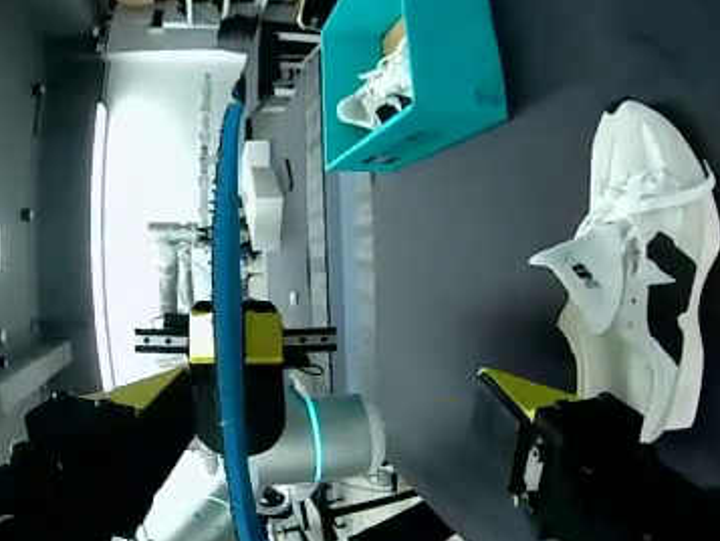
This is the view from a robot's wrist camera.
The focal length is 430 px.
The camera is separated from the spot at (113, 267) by 441 centimeters.
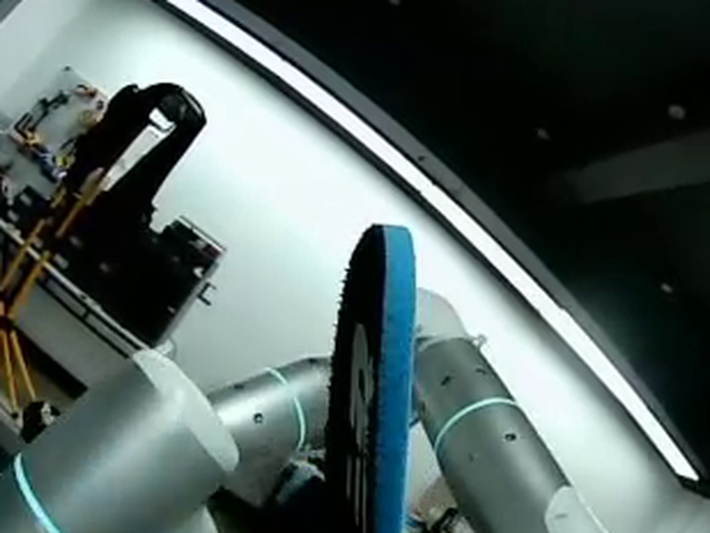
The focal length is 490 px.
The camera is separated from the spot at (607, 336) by 324 centimeters.
